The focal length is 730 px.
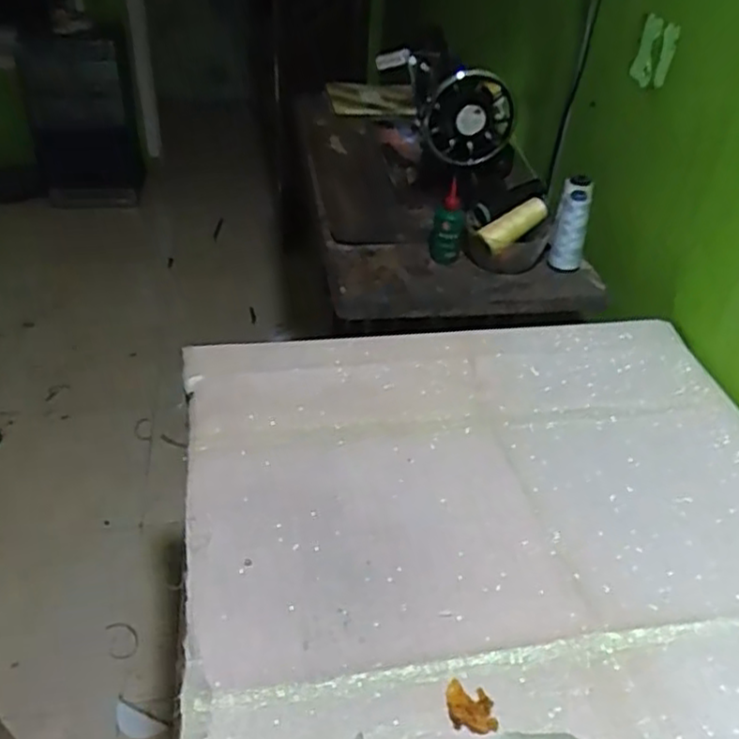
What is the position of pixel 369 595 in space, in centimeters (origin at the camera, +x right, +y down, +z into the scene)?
(0.0, 18.8, 60.9)

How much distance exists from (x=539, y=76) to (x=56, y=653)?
1289mm

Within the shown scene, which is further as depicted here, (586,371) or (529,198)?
(529,198)

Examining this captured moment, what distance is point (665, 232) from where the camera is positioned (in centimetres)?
91.6

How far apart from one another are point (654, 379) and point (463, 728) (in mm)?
473

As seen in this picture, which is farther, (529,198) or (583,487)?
(529,198)

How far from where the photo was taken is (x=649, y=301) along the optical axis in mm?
931

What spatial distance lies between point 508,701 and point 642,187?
69.3cm

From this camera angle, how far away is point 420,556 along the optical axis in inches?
25.44

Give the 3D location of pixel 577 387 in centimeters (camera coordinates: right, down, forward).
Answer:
(23.4, 2.1, 82.7)

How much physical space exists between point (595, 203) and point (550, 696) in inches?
26.87

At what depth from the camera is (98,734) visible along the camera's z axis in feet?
3.961

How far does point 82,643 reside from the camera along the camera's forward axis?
1322 millimetres

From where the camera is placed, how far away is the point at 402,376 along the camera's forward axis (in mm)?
825

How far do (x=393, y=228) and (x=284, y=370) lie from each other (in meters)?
0.337

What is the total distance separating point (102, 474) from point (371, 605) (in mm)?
1174

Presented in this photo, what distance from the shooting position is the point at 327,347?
0.861 meters

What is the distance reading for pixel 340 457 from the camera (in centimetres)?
74.6

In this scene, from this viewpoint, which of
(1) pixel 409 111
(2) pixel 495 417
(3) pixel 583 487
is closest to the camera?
(3) pixel 583 487

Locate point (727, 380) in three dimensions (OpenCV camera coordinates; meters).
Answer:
(0.401, 0.012, 0.821)

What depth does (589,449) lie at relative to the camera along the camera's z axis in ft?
2.492

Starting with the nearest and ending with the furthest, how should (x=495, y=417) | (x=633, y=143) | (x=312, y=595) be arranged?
(x=312, y=595) → (x=495, y=417) → (x=633, y=143)

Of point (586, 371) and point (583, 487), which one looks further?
point (586, 371)
